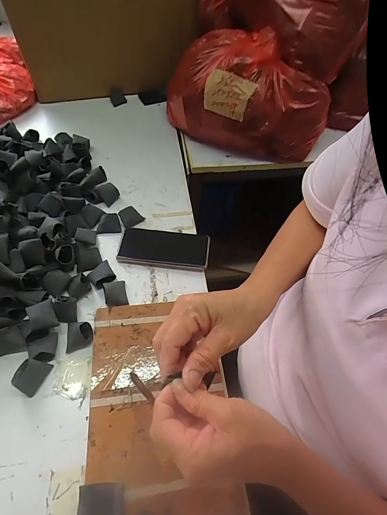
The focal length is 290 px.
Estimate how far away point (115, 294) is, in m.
0.464
